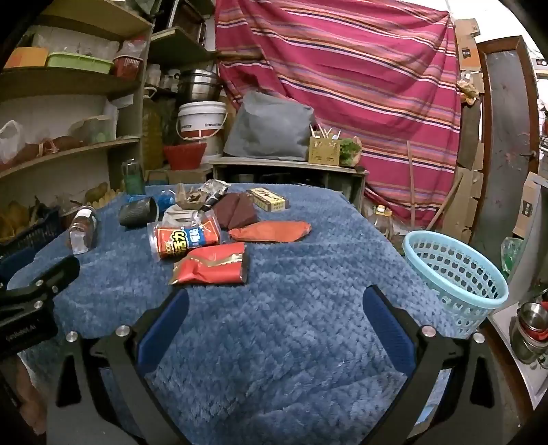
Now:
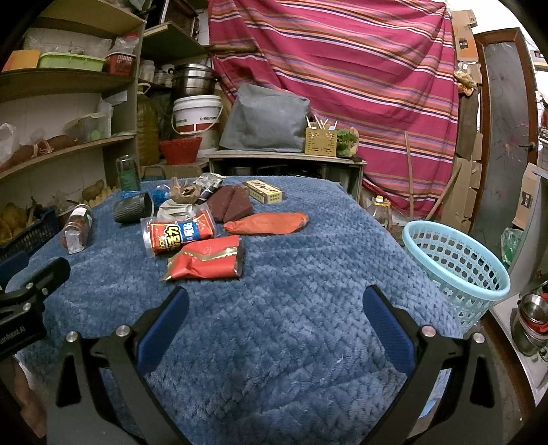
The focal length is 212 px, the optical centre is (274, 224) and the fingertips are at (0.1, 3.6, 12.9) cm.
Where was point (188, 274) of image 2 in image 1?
[194, 279]
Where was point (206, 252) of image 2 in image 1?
[212, 258]
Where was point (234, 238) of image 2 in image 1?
[239, 245]
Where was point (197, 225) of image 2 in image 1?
[203, 231]
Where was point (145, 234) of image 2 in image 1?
[151, 239]
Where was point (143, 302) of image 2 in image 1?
[148, 305]
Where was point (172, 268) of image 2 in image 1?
[178, 273]
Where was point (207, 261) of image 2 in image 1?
[213, 267]
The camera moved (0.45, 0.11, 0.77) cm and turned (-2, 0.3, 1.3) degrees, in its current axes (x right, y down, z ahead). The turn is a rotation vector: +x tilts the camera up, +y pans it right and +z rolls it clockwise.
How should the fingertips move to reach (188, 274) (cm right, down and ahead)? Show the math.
Same point in image 1: (194, 279)
Lens distortion: small
With the camera's turn undone = (194, 279) rotated by (2, -0.3, -1.3) degrees = (195, 273)
Shift in x = 195 - 188 = 7 px, too small to triangulate
Depth ≈ 21.1 cm
Right of the camera ≈ -9.3 cm
Down from the camera ≈ 5.4 cm
From the fingertips = (right, down, depth) - fingertips = (-9.3, 5.4, 21.1) - (0.1, 3.6, 12.9) = (-9.4, 1.8, 8.2) cm
Between the fingers? no
